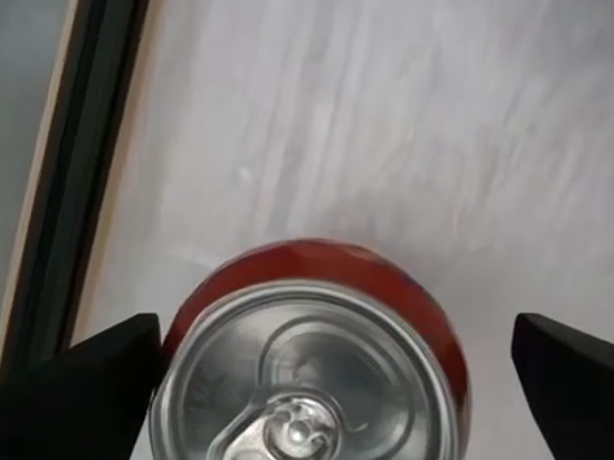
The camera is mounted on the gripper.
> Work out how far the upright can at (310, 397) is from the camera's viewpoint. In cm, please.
Approx. 9.6 cm.
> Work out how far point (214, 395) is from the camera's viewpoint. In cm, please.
Approx. 9.8 cm.
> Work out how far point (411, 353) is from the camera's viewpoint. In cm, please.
Approx. 9.5 cm.
